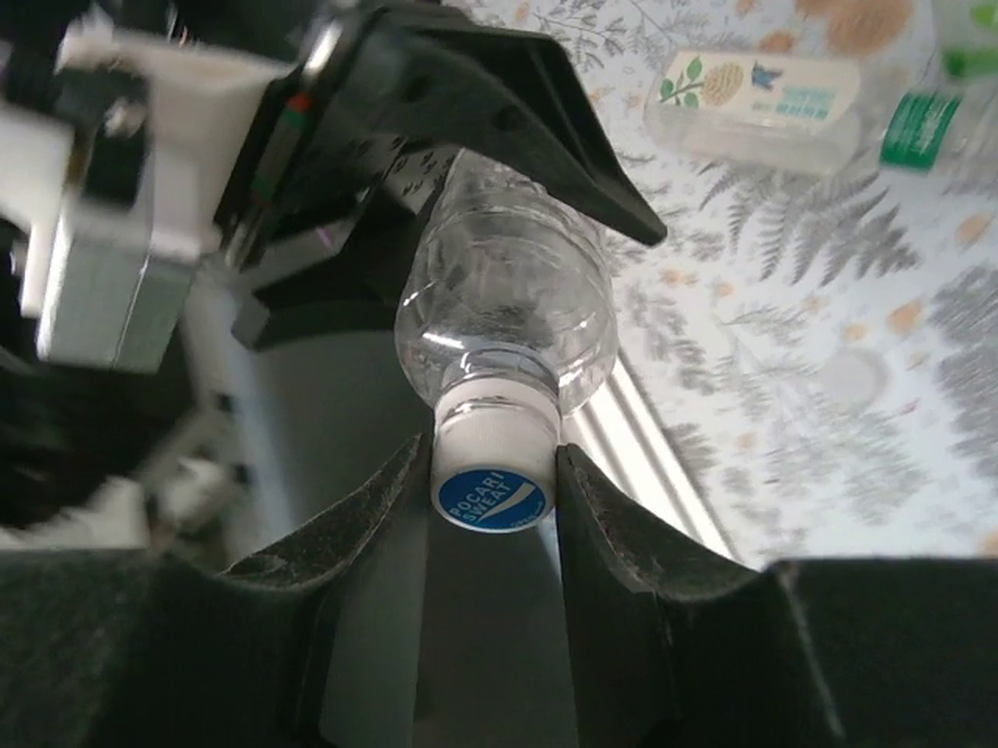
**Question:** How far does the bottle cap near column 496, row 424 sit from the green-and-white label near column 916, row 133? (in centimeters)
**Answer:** 32.8 cm.

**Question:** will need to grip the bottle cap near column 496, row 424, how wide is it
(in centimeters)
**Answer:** 2.7 cm.

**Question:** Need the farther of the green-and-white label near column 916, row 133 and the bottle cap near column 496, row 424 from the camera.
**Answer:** The green-and-white label.

